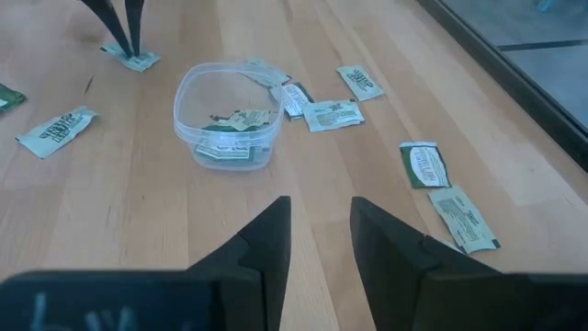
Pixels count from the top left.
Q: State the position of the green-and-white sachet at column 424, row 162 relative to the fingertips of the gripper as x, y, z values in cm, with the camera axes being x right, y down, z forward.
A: (11.4, -2.1, 17.2)
